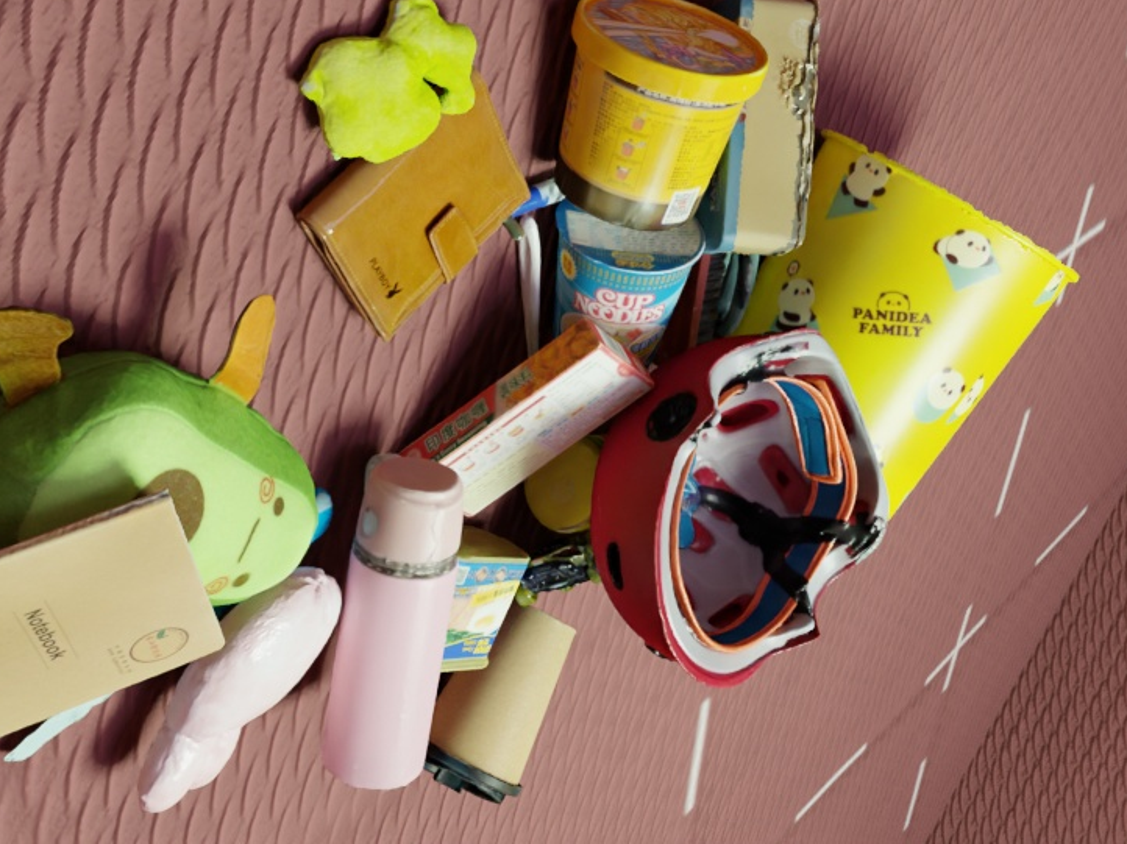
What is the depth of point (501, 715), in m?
1.008
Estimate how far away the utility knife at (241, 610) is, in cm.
80.2
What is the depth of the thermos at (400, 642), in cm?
87.9
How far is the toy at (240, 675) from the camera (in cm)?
82.5
